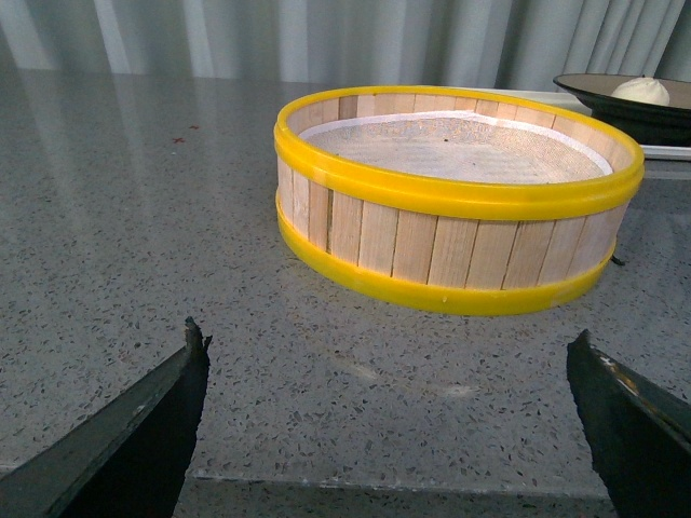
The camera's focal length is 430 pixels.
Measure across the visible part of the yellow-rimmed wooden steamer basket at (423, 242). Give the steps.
True span ~ 18.2 cm
Edge pixels: (279, 179), (620, 221)
Apparent span = sqrt((620 - 279)**2 + (221 - 179)**2) = 344 px
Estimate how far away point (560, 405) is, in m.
0.168
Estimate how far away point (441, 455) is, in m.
0.147
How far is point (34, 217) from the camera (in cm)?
28.0
